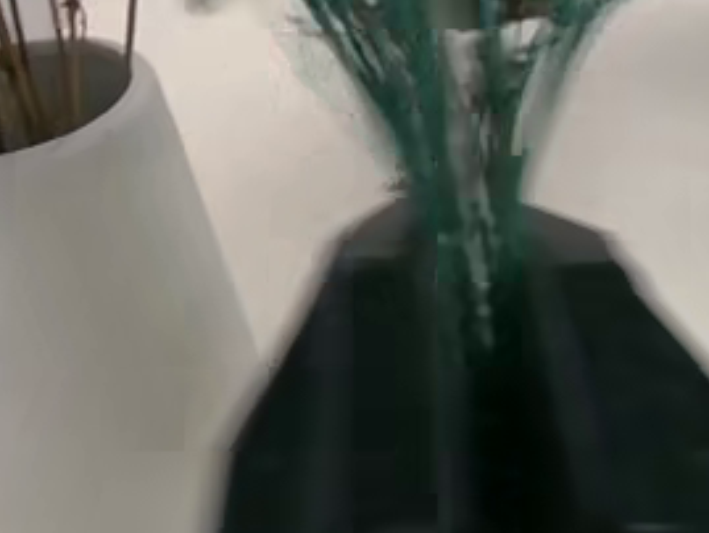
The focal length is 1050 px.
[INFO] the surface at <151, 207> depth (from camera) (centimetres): 21.7
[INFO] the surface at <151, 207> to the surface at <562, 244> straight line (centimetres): 15.1
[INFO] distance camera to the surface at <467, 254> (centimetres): 8.4
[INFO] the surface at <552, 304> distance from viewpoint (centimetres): 7.3
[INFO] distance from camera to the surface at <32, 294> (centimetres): 20.2
